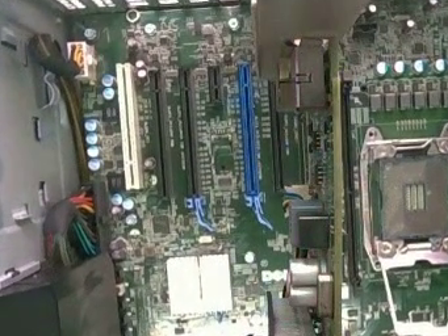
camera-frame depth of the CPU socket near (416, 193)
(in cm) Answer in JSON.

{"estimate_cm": 35.8}

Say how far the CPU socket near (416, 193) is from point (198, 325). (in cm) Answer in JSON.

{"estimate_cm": 18.3}

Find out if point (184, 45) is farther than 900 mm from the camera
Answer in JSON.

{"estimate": false}

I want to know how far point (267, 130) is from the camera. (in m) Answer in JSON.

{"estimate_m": 0.365}

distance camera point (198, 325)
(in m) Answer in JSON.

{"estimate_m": 0.370}

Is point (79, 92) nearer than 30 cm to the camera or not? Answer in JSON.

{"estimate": false}

